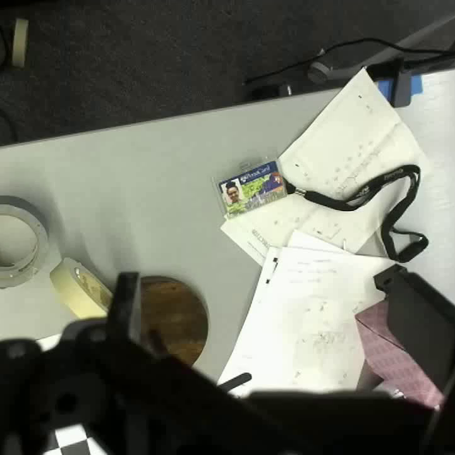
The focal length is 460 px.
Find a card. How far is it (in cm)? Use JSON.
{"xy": [254, 188], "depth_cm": 63.7}
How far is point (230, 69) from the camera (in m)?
1.29
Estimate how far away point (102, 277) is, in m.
0.62
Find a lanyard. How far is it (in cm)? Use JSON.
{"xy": [361, 198], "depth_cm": 68.4}
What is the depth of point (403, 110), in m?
0.67
